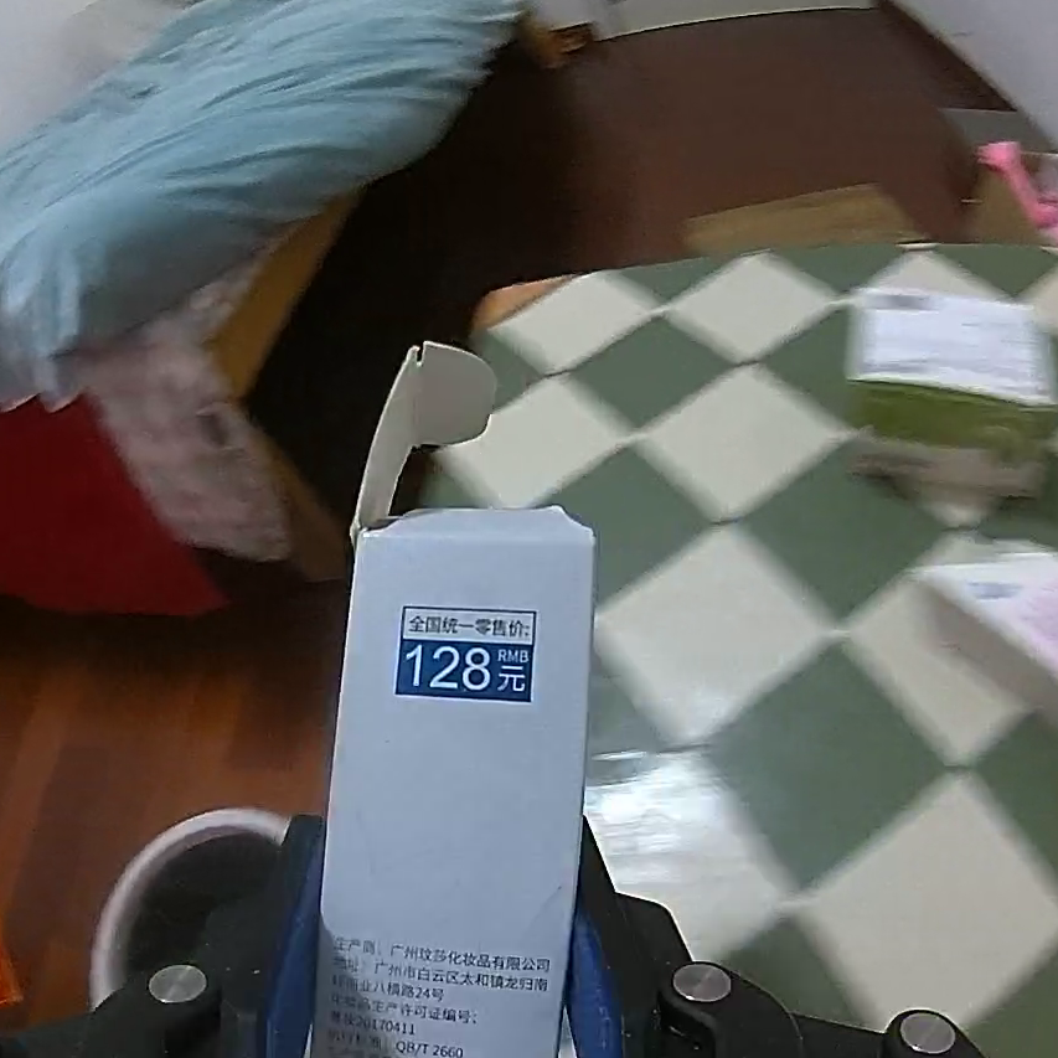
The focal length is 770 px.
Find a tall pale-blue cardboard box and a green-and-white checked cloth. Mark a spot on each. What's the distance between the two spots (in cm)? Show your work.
Tall pale-blue cardboard box: pixel (450, 852), depth ≈ 9.8 cm
Green-and-white checked cloth: pixel (876, 817), depth ≈ 23.9 cm
Offset across the image ≈ 15.9 cm
Depth offset = 23.9 - 9.8 = 14.1 cm
Straight-line distance = sqrt(offset across the image^2 + depth offset^2) = sqrt(15.9^2 + 14.1^2) = 21.3 cm
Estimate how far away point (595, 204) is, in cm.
128.5
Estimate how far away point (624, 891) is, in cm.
26.6
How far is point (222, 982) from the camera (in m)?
0.079
